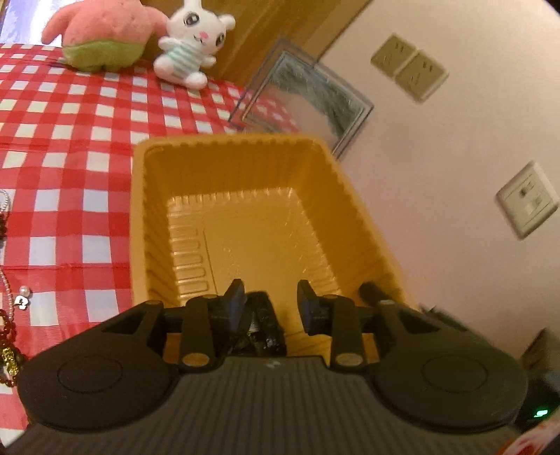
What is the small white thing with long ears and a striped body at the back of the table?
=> A stuffed toy bunny
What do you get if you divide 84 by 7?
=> Dividing 84 by 7 gives 12.
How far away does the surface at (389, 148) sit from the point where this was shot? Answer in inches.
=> approximately 17.0 inches
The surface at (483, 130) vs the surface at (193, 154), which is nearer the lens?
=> the surface at (193, 154)
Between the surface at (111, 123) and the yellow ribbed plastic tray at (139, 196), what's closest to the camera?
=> the yellow ribbed plastic tray at (139, 196)
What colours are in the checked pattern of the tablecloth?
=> Red and white
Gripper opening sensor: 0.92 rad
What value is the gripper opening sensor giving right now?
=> The gripper opening sensor reads 0.92 rad.
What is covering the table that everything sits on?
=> The table is covered with a checked cloth.
